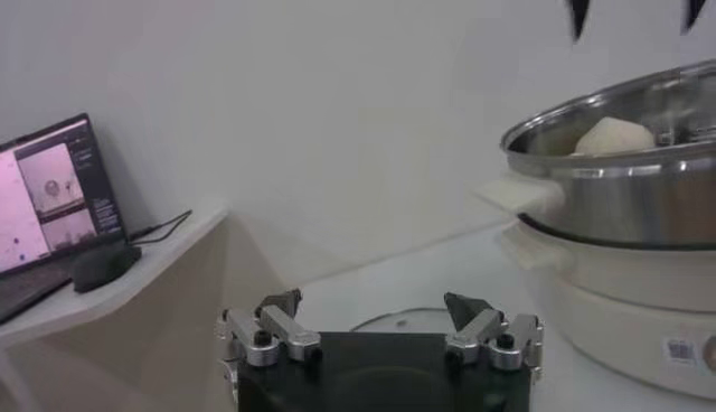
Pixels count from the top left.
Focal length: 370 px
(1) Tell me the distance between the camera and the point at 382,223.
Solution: 0.720 metres
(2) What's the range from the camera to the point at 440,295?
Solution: 0.558 metres
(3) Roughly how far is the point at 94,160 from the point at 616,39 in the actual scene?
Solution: 0.940 metres
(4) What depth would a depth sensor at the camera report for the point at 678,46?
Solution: 0.589 metres
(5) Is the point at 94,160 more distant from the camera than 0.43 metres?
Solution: yes
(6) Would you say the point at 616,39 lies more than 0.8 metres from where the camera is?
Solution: no
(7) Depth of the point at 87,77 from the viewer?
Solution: 0.681 metres
